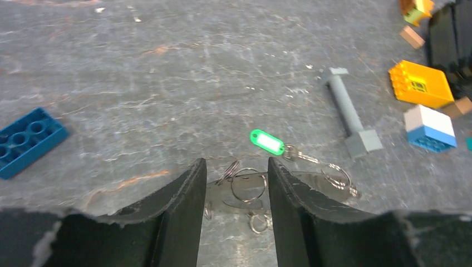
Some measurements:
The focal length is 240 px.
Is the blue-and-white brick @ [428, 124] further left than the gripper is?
nope

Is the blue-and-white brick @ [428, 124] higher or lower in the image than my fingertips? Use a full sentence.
In the image, the blue-and-white brick @ [428, 124] appears higher than the fingertips.

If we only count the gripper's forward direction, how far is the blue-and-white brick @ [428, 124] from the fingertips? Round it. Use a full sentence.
Looking down the gripper's axis, the fingertips are behind the blue-and-white brick @ [428, 124] by 7 inches.

